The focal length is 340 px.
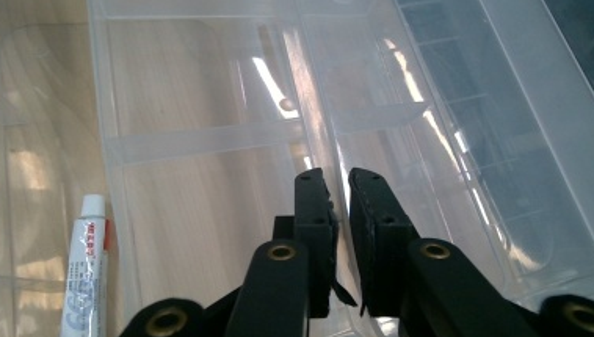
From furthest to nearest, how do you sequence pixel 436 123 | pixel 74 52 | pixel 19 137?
1. pixel 436 123
2. pixel 74 52
3. pixel 19 137

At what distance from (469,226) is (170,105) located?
293 millimetres

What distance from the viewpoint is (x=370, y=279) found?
8.3 centimetres

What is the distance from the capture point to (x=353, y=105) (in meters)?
0.33

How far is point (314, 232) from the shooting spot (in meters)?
0.08

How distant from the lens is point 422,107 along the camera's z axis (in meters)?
0.34

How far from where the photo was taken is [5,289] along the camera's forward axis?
231 millimetres

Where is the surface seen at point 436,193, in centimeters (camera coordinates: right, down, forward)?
(13.2, 2.4, 31.5)

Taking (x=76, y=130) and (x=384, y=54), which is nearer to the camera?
(x=76, y=130)

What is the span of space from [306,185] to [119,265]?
0.21m

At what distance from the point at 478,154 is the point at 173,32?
0.32 m

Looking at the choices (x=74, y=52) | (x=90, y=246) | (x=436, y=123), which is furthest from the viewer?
(x=436, y=123)

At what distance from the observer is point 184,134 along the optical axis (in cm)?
29.6

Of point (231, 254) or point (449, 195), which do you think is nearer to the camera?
point (231, 254)

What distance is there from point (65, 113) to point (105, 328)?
16.9 centimetres

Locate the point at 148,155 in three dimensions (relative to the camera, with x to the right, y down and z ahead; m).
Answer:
(-0.122, -0.010, 0.283)

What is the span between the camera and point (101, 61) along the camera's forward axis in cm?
30.0

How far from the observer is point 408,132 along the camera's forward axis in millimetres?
331

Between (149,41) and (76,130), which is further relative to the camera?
(149,41)

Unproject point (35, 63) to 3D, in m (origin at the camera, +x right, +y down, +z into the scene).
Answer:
(-0.215, -0.086, 0.286)

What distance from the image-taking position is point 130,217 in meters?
0.26

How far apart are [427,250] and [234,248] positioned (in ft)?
0.72

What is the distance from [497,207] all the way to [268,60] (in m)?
0.26
